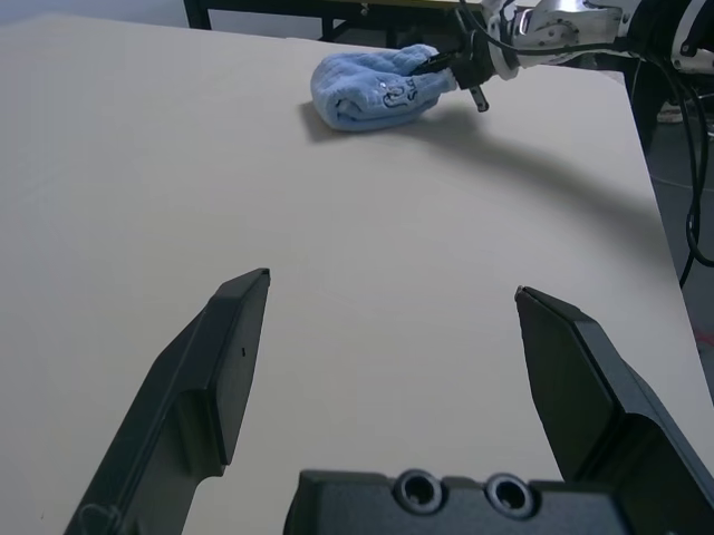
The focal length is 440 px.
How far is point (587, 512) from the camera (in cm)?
5.9
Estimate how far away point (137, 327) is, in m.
0.29
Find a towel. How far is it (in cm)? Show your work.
Pixel: (375, 89)
Edges: (312, 97), (455, 80)
Size in the image = √((455 − 312)² + (97 − 80)²) = 144 px
Actual size ≈ 16.4 cm
Distance from the camera = focal length × actual size ÷ size in the image = 440 × 16.4 ÷ 144 = 50.1 cm
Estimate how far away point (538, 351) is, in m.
0.11
